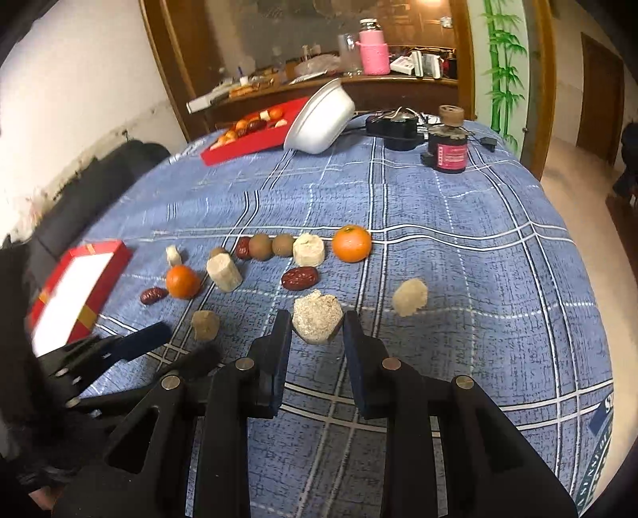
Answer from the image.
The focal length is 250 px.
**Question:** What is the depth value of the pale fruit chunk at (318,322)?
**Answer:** 11.4 centimeters

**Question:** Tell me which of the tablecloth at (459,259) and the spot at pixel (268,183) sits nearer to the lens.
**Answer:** the tablecloth at (459,259)

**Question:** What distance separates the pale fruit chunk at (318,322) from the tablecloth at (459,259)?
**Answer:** 14.1 centimeters

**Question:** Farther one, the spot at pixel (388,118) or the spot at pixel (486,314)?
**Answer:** the spot at pixel (388,118)

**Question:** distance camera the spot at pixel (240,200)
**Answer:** 31.9 centimeters

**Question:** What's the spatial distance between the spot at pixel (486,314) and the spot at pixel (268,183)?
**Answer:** 31.4 centimeters

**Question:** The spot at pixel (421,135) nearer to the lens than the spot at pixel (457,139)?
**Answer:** no

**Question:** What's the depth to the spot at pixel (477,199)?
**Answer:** 22.3 centimeters

